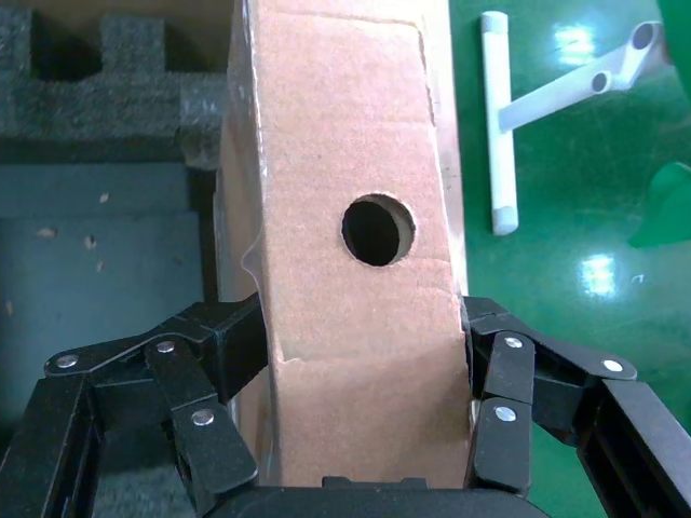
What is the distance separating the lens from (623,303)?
4.663 feet

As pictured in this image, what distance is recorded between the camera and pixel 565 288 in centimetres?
135.4

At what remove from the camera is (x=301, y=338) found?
0.11 m

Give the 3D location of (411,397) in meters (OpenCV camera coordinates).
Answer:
(0.016, 0.034, 0.117)

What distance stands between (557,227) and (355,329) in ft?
4.47

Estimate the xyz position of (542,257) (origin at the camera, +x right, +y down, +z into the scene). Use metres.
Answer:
(0.545, -0.004, 1.328)

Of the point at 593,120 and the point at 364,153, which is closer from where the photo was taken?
the point at 364,153

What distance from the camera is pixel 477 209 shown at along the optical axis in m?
1.27

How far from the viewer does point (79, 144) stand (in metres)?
0.31

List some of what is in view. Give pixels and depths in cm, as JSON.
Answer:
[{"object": "box", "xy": [340, 128], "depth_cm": 12.1}]

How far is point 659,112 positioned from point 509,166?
581 mm

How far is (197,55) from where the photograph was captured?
0.38 meters

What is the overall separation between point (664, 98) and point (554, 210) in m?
0.53

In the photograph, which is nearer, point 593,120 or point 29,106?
point 29,106

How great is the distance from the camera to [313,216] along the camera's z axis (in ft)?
0.38

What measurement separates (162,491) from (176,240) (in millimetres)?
195

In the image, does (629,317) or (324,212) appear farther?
(629,317)

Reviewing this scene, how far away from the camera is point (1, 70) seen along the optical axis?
0.28 metres
